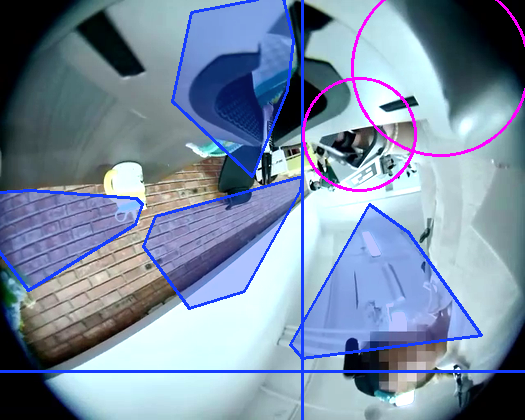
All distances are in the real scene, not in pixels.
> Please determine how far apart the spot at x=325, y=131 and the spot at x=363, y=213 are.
452.7 centimeters
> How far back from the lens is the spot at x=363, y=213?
335.9 centimeters
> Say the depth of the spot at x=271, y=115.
9.7 centimeters
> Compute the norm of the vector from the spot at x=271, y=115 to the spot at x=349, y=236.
452.3 centimeters
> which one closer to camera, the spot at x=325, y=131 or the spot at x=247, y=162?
the spot at x=325, y=131
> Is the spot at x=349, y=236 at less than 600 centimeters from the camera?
yes
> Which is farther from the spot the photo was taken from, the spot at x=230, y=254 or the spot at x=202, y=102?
the spot at x=230, y=254
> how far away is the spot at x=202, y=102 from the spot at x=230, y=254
113.1 centimeters
